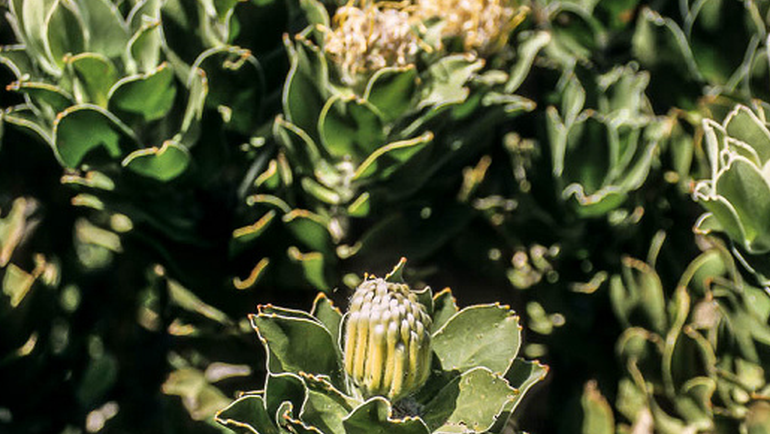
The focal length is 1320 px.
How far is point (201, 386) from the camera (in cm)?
64.9
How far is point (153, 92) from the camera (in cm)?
57.6
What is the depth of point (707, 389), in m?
0.629
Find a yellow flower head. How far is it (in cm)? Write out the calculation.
Position in the image: (371, 33)
Endpoints: (338, 66), (402, 3)
Apparent span = √((402 − 338)² + (66 − 3)²) = 90 px
Real span ≈ 4.1 cm
Depth = focal length × real span / apparent span = 1320 × 4.1 / 90 = 60.1 cm
